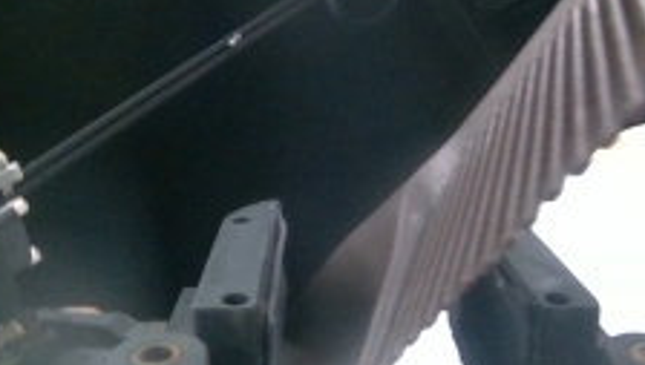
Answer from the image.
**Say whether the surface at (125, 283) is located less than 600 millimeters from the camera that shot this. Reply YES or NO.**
NO

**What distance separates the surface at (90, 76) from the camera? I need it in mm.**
Somewhere near 1233 millimeters.

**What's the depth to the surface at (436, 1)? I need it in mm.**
Around 1463 millimeters.

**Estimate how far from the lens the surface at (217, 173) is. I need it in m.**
It's 1.306 meters away.

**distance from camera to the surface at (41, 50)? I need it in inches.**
47.4 inches.

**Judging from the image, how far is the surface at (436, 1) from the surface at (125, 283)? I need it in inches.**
Looks like 36.4 inches.

